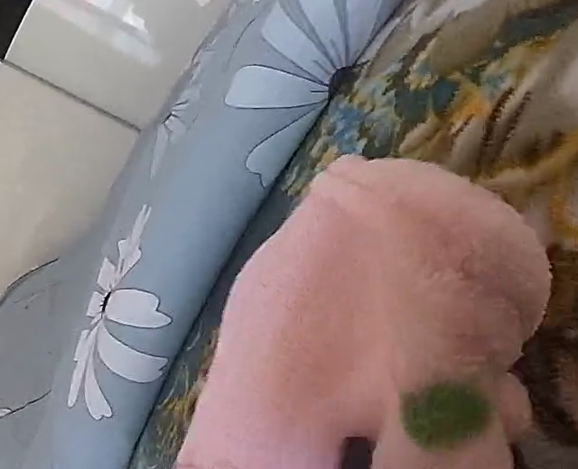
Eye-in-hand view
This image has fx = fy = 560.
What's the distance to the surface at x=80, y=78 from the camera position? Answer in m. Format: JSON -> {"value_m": 1.586}
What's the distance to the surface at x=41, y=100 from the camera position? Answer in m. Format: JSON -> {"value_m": 1.584}
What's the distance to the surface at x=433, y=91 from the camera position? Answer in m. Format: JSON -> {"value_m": 0.240}
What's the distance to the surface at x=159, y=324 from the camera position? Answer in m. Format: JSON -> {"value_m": 0.395}
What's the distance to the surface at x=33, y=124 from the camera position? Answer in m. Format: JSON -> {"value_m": 1.608}
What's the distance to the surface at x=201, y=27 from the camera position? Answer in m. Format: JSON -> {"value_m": 1.596}
